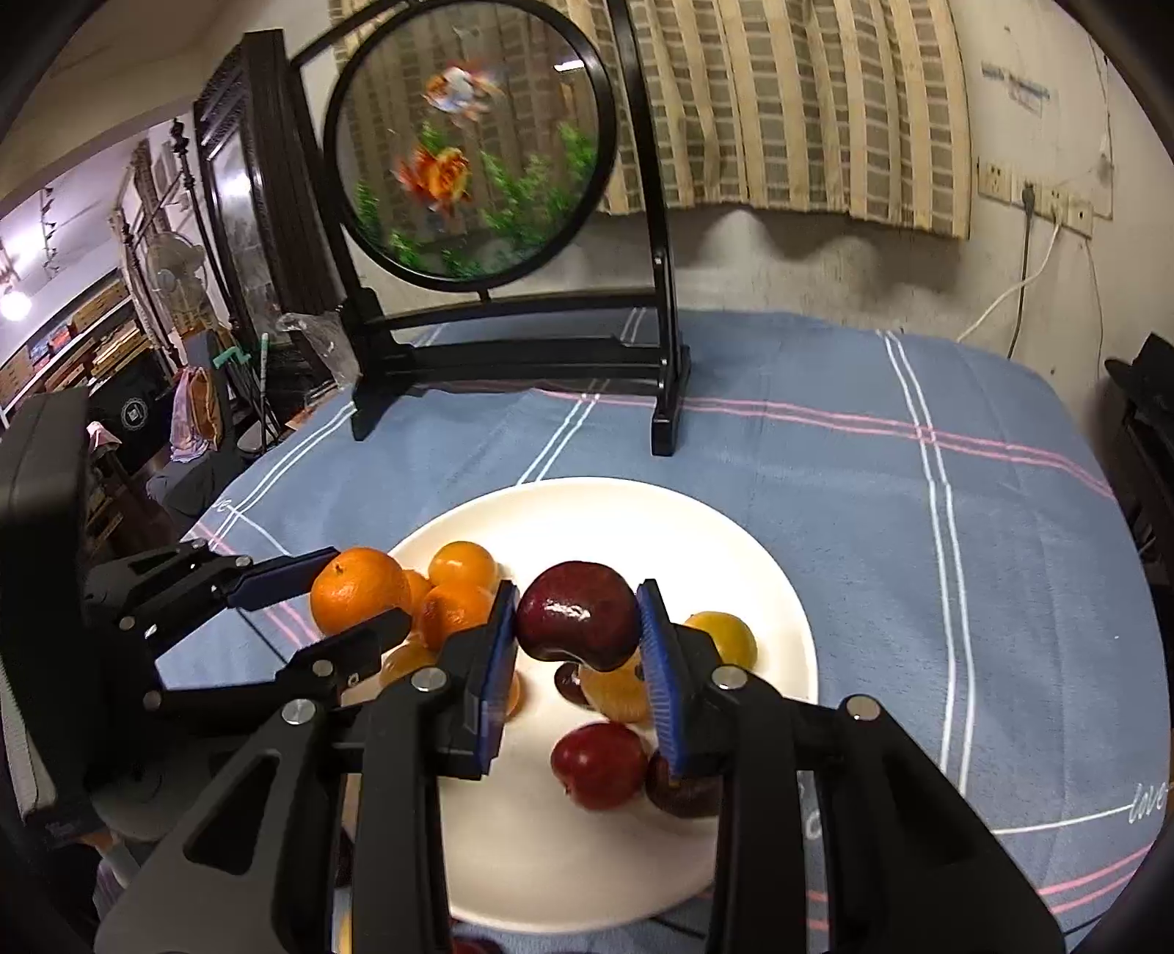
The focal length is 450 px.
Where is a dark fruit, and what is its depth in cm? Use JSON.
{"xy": [577, 614], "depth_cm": 10.2}
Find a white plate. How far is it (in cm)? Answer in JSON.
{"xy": [527, 859], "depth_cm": 14.4}
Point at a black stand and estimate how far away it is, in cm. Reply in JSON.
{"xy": [389, 365], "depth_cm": 48.7}
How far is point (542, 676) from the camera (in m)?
0.22
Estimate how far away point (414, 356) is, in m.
0.47
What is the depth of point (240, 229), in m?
1.08
